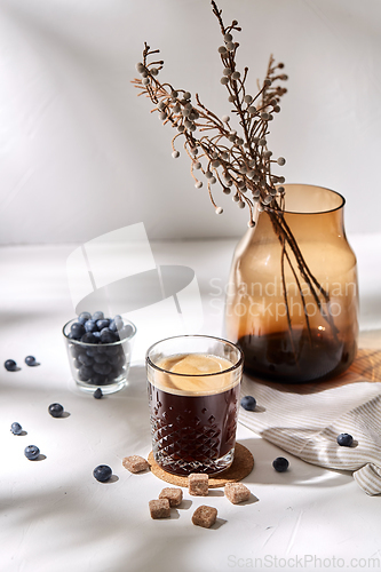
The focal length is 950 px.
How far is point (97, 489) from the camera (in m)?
0.800
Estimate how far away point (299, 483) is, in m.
0.809
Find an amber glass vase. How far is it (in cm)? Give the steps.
Location: (294, 290)
Edge pixels: (287, 381), (303, 187)
Size in the image = √((303 − 287)² + (381 − 187)²) = 195 px
True size ≈ 18.9 cm
Depth = focal length × true size / size in the image = 950 × 18.9 / 195 = 92.1 cm
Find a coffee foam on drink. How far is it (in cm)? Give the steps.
Location: (195, 374)
Edge pixels: (152, 375), (238, 374)
Size in the image = √((238 − 152)² + (375 − 374)²) = 86 px
True size ≈ 7.2 cm
Depth = focal length × true size / size in the image = 950 × 7.2 / 86 = 79.5 cm
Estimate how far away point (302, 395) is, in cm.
92.2
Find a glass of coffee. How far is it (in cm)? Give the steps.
Location: (193, 403)
Edge pixels: (193, 471), (195, 335)
Size in the image = √((195 − 193)² + (471 − 335)²) = 136 px
True size ≈ 11.5 cm
Depth = focal length × true size / size in the image = 950 × 11.5 / 136 = 80.3 cm
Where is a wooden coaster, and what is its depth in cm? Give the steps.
Location: (217, 479)
Edge pixels: (155, 475), (253, 466)
Size in the image = √((253 − 155)² + (475 − 466)²) = 98 px
True size ≈ 8.6 cm
Depth = focal length × true size / size in the image = 950 × 8.6 / 98 = 83.4 cm
